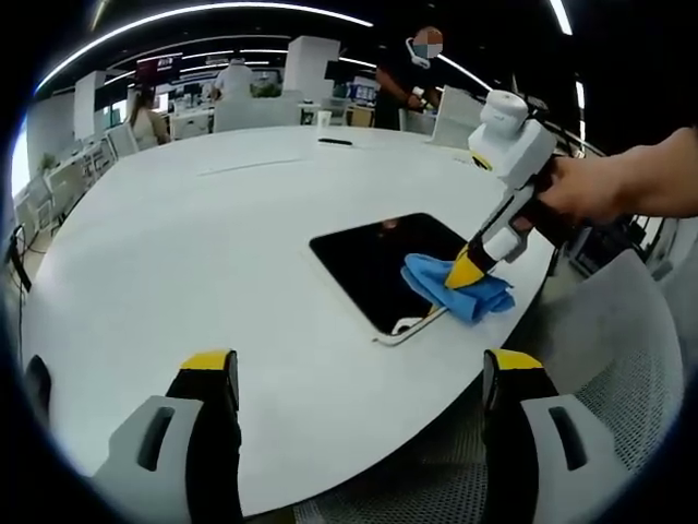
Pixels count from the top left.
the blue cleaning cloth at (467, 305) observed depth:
219 millimeters.
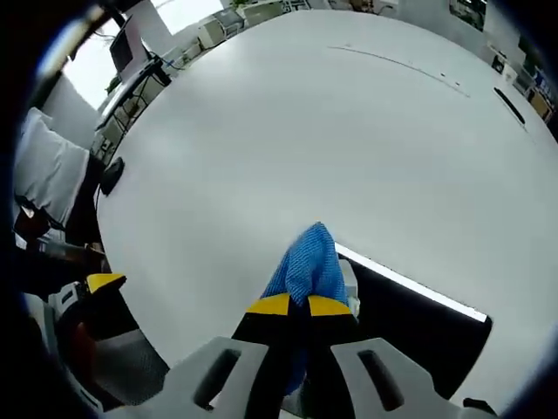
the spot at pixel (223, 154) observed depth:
200 millimeters.
